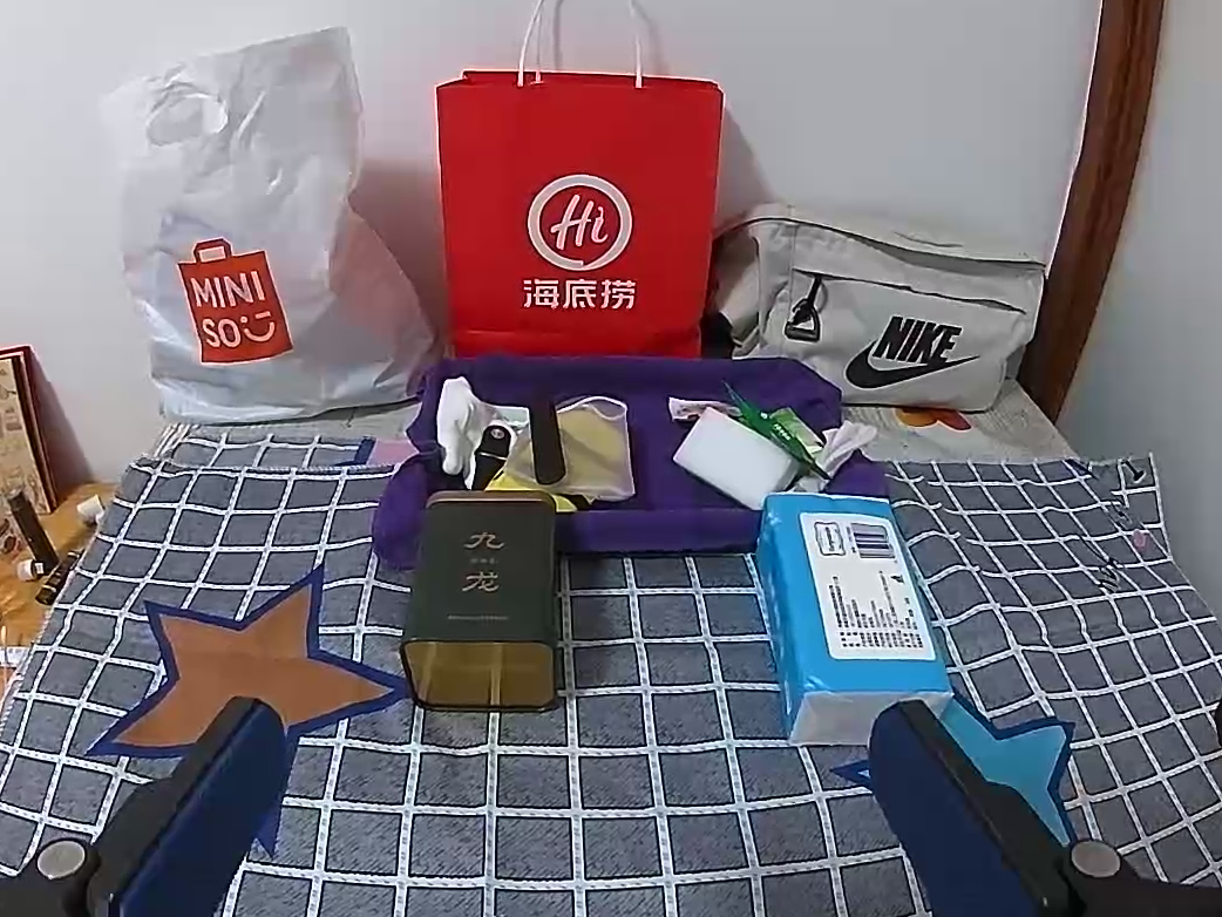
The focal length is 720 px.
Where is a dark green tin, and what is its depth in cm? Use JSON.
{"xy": [484, 597], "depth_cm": 37.0}
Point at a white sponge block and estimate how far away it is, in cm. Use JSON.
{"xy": [725, 456], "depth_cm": 51.4}
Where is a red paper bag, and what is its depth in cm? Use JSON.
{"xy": [578, 216], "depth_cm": 55.7}
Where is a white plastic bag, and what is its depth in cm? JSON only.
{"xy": [250, 239], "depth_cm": 46.0}
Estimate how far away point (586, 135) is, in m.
0.513
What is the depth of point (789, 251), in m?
0.599
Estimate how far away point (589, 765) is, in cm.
36.4
